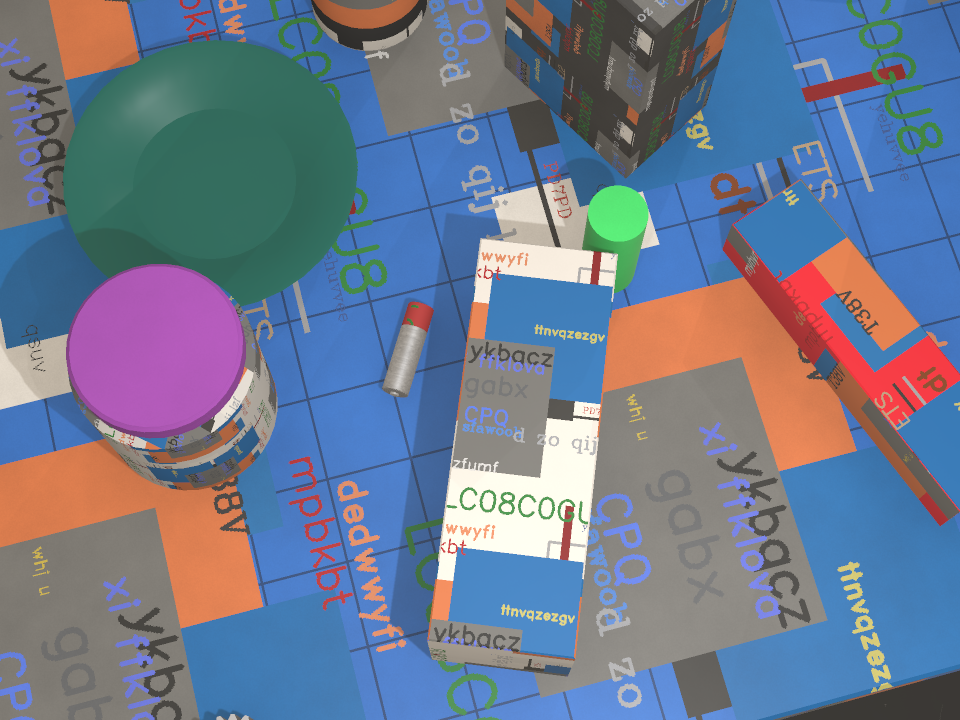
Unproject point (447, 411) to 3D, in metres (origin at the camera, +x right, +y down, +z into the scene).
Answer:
(-0.017, 0.027, 0.868)

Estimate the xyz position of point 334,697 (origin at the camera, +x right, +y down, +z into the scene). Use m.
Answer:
(-0.073, 0.170, 0.823)

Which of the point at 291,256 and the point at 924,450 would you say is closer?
the point at 924,450

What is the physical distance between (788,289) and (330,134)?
10.33 inches

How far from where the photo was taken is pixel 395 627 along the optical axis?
834 millimetres

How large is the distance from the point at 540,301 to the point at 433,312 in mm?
94

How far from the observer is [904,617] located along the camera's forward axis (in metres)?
0.83

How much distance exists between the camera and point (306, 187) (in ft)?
2.95

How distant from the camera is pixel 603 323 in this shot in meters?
0.80

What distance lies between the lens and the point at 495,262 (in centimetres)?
81.4

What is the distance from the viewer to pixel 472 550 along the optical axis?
2.530ft

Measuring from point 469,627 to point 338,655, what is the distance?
100 mm

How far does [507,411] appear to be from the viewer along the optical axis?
79.1 cm

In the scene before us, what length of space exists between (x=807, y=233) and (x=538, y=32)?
0.576 feet

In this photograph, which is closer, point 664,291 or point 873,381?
point 873,381

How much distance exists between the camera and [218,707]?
2.697 feet

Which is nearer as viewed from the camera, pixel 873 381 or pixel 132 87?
pixel 873 381

